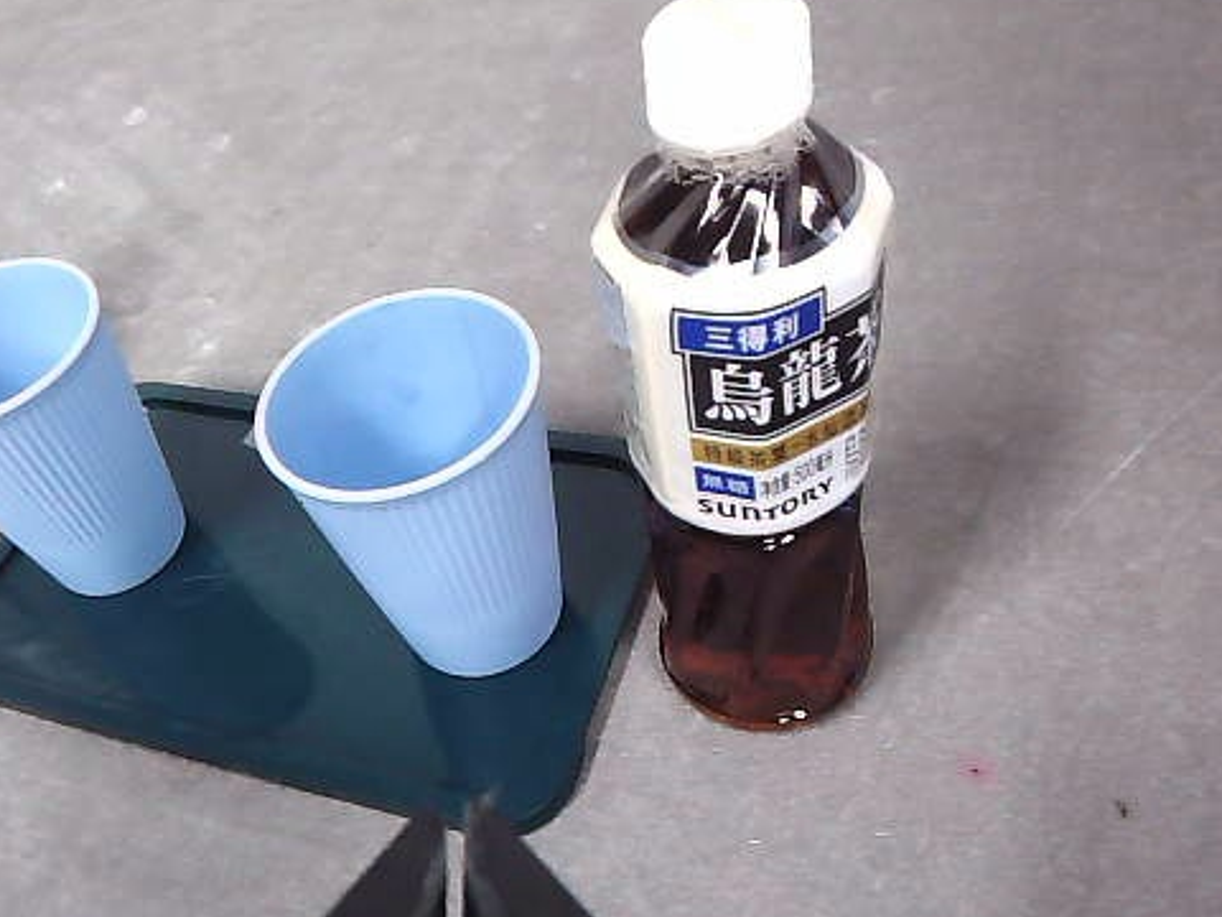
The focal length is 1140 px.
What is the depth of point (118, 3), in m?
0.776
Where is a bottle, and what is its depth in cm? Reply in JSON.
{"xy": [742, 240], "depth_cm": 22.4}
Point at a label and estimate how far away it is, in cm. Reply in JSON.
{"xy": [752, 362], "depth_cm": 23.6}
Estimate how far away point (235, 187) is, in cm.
60.6
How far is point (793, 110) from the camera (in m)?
0.215
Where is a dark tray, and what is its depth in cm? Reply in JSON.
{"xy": [250, 661], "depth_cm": 40.9}
